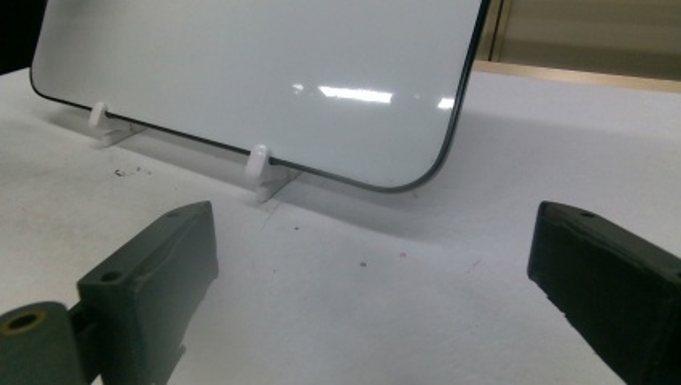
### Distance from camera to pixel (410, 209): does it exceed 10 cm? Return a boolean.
True

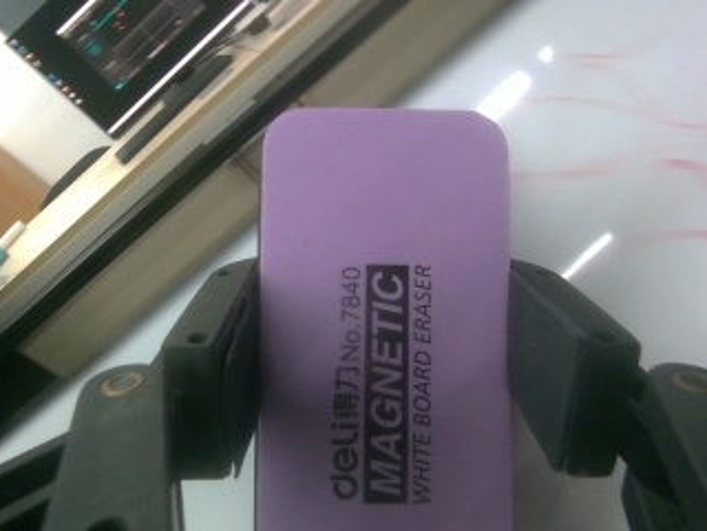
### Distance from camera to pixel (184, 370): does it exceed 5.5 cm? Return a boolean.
True

